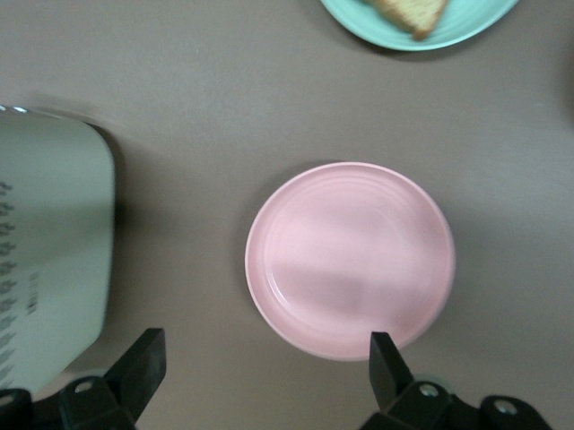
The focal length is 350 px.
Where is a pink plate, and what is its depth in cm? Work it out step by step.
Pixel: (350, 254)
Edges: (251, 294), (447, 226)
Size in the image = sqrt((447 - 251)**2 + (294 - 226)**2) = 207 px
Real size ~ 20.5 cm
Depth = focal length * real size / size in the image = 350 * 20.5 / 207 = 34.7 cm
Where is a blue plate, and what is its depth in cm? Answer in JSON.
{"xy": [465, 18], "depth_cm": 30.2}
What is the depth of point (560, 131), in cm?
32.4
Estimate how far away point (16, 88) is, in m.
0.348
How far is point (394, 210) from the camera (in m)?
0.344
